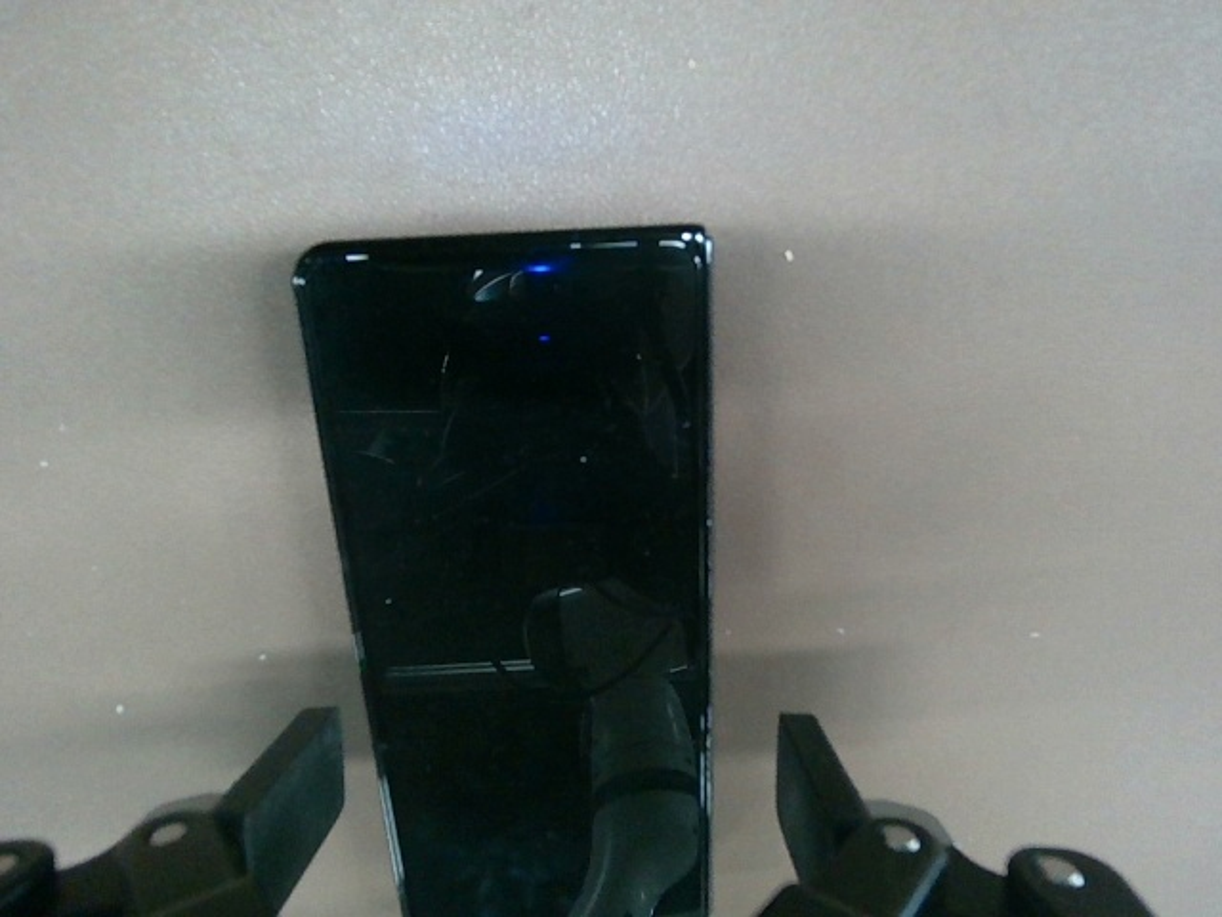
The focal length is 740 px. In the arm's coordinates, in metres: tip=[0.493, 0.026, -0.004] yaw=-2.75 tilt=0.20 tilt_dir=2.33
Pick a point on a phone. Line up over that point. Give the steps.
Phone: pixel (510, 383)
Where the gripper would land: (567, 730)
Offset right in the picture ≈ -0.008 m
Offset up in the picture ≈ 0.080 m
Picture right, in the arm's axes = (cos(yaw), sin(yaw)) = (cos(-2.75), sin(-2.75)) = (-0.924, -0.382)
Picture up, in the arm's axes = (-sin(yaw), cos(yaw)) = (0.382, -0.924)
Move = offset right × picture right + offset up × picture up = -0.008 × (-0.924, -0.382) + 0.080 × (0.382, -0.924) = (0.038, -0.071) m
Goal = tip + move = (0.493, 0.026) + (0.038, -0.071) = (0.531, -0.045) m
Length of the move = √(0.038² + (-0.071)²) = 0.081 m
Lined up already (within 0.02 m)? 0.081 ≥ 0.02, so no
